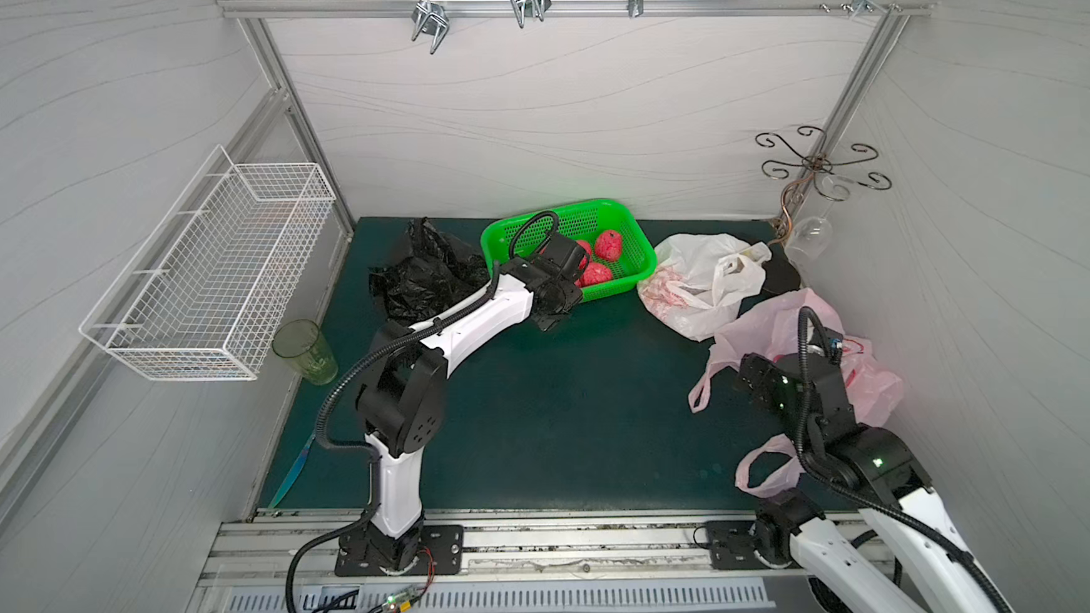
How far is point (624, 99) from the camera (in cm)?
100.6
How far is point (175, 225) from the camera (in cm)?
68.2
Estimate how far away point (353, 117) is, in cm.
102.0
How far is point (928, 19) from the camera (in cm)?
81.6
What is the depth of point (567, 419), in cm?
91.5
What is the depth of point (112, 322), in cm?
56.9
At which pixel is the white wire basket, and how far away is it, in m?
(204, 297), 0.696 m
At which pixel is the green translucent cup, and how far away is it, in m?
(301, 339), 0.857 m
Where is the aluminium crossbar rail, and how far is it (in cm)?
(229, 3), 78.6 cm
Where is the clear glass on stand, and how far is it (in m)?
(813, 234), 0.892 m
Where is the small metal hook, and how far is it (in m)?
(635, 2), 0.802 m
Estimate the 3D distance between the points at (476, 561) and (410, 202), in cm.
85.1
